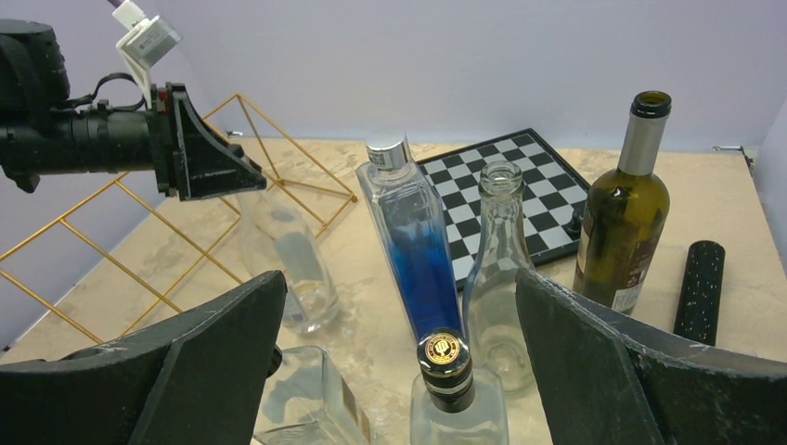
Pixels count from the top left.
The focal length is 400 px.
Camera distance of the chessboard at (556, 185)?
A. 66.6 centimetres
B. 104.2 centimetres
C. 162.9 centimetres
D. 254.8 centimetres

A

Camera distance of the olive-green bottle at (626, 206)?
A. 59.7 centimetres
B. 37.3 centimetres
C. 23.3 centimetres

B

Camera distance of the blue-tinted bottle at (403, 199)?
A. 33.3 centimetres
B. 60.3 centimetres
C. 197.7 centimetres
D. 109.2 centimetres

A

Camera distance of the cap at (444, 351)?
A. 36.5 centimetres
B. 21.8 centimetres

B

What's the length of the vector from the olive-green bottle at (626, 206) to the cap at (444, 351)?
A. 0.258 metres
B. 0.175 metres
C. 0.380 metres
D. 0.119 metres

A

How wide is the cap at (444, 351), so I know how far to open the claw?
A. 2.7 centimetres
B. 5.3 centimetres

A

